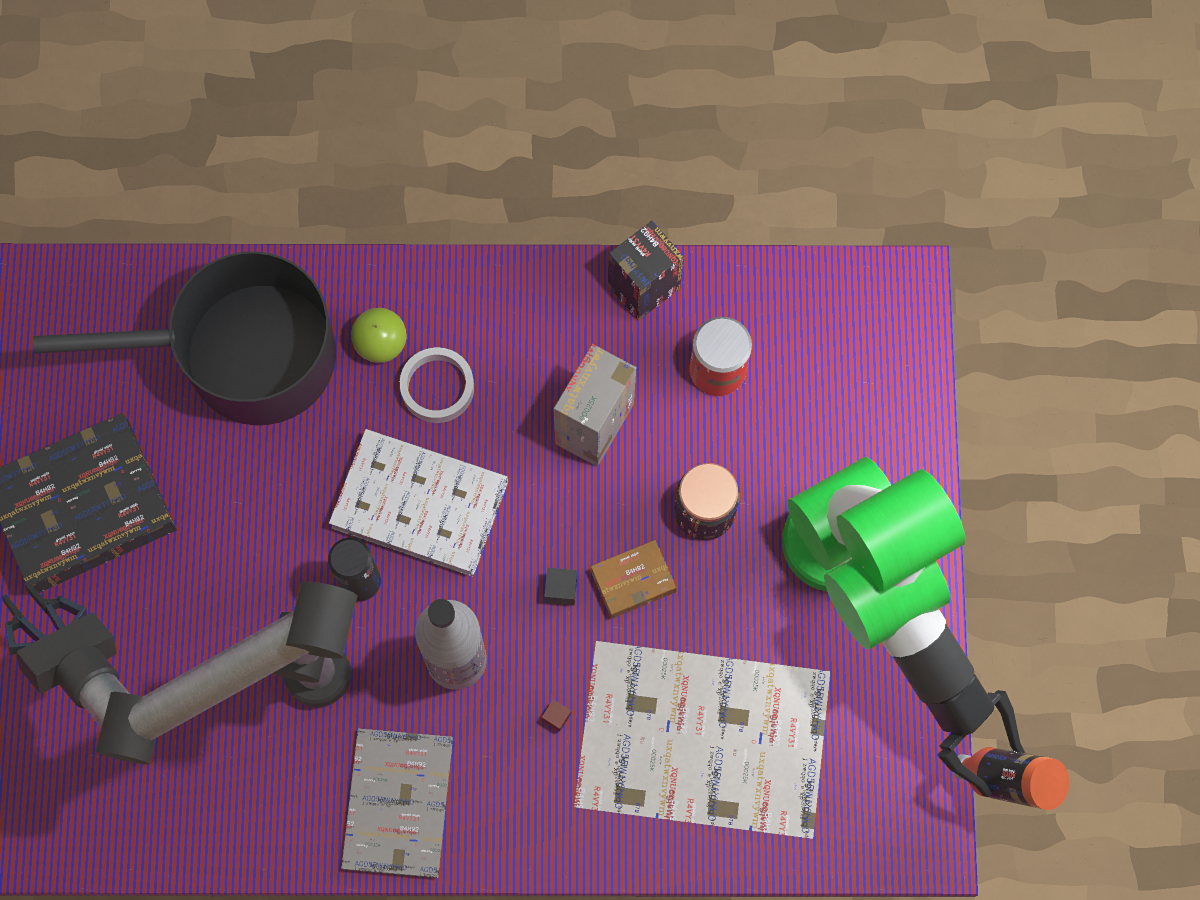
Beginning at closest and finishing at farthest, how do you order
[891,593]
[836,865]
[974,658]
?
[891,593]
[836,865]
[974,658]

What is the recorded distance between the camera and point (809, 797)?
2.71m

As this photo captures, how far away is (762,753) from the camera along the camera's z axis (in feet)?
8.94

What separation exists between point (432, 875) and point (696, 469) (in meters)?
0.59

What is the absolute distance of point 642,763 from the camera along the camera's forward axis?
2.72 m

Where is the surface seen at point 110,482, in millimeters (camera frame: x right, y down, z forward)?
(-619, 41, 2766)

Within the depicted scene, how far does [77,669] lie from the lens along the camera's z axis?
249.2cm

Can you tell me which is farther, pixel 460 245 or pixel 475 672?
pixel 460 245

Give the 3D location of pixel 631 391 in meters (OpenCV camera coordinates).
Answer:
(0.040, -0.074, 2.763)

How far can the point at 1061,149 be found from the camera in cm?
381.2

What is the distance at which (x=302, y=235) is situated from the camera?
376.2 centimetres

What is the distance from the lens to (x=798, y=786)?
8.901 feet

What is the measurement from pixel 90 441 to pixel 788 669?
930 mm

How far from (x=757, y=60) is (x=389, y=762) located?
166.1cm

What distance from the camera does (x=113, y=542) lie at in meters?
2.75

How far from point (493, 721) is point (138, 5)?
1.75 meters

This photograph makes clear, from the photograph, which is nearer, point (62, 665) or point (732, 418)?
point (62, 665)

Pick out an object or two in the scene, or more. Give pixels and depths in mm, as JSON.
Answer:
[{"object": "book", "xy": [397, 803], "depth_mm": 2693}]
